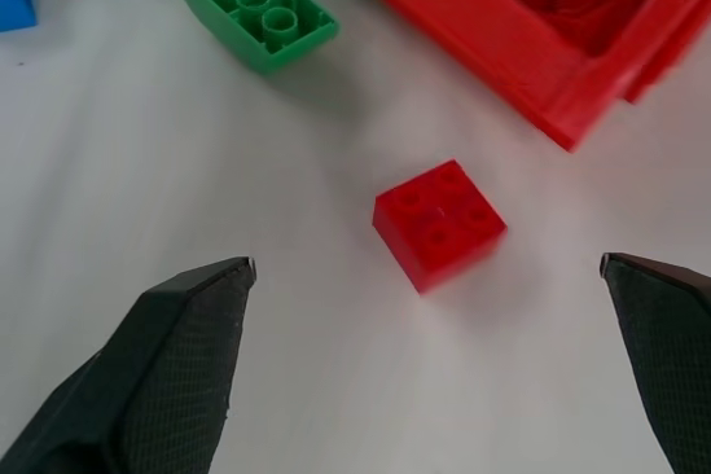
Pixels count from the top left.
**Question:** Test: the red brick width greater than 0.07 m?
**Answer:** no

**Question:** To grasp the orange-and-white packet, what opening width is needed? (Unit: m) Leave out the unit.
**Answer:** not in the image

